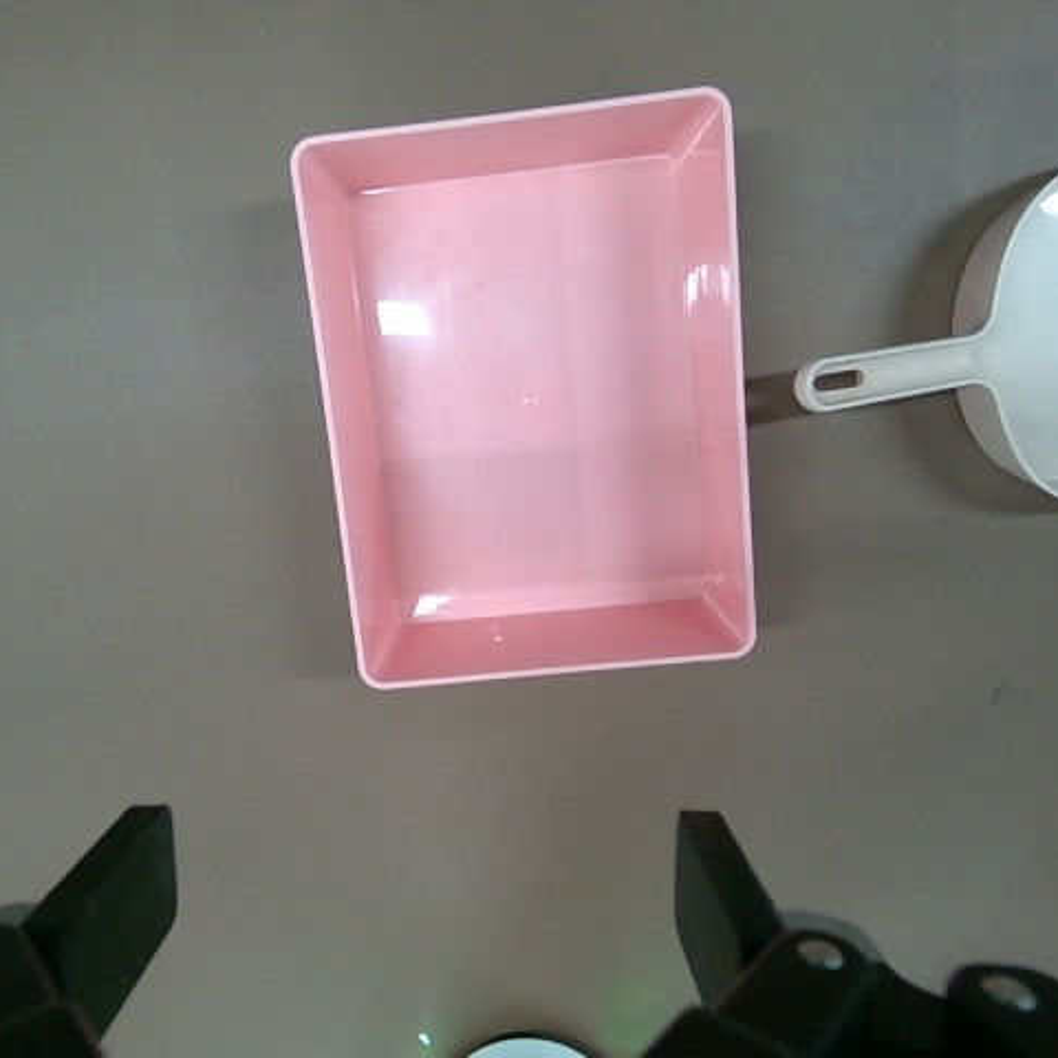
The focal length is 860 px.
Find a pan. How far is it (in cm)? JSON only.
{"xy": [523, 285], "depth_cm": 57.1}
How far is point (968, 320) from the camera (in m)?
0.559
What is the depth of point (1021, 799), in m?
0.633
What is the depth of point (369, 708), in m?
0.632
